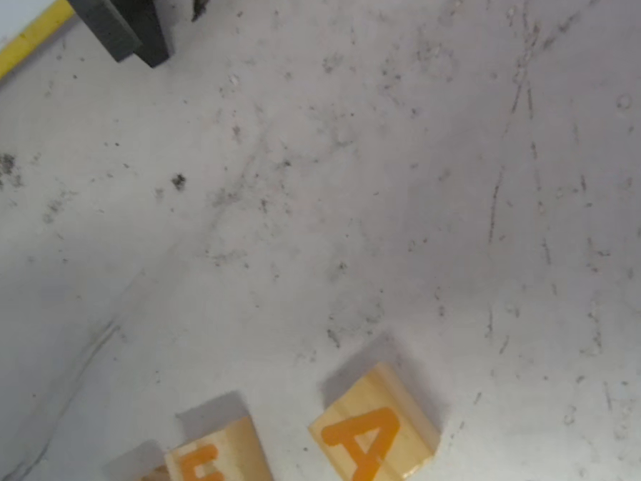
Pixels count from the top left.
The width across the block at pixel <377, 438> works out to 32 millimeters.
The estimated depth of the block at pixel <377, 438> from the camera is 147 millimeters.
